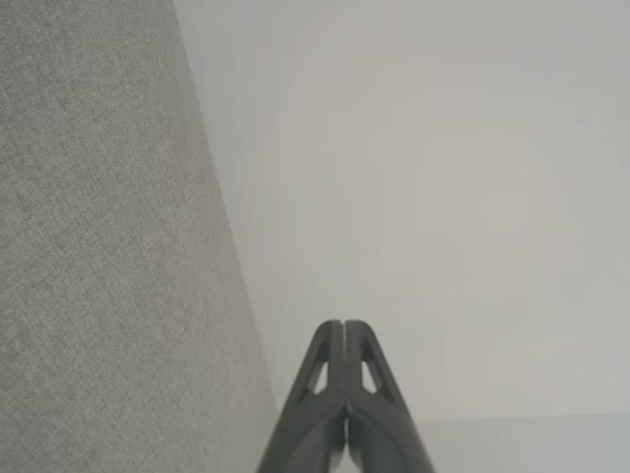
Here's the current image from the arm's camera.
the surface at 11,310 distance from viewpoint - 17.3 cm
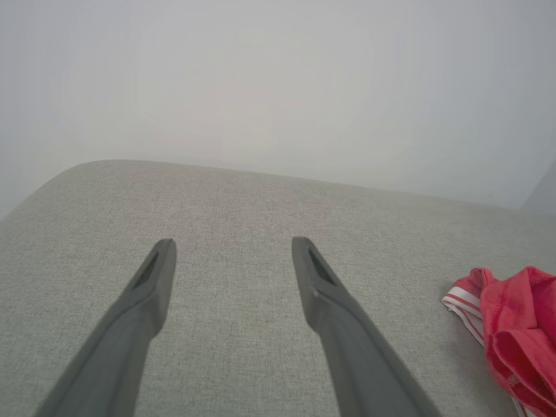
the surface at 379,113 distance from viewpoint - 63.2 cm
